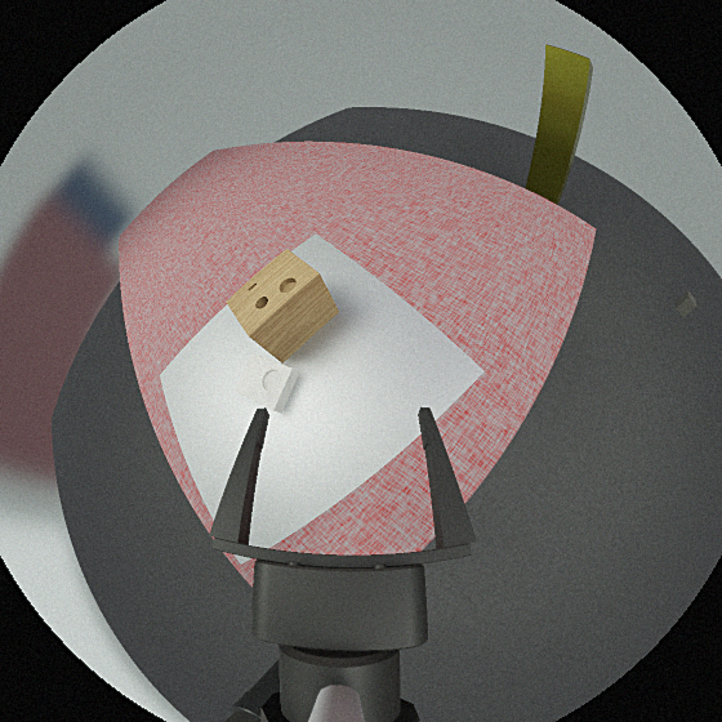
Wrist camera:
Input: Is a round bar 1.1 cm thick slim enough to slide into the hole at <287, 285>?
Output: Yes.
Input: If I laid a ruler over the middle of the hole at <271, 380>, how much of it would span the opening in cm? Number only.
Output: 2.6
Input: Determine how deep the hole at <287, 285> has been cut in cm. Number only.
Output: 0.8
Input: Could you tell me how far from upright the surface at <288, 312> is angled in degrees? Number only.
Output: 0
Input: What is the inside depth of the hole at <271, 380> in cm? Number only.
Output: 0.5
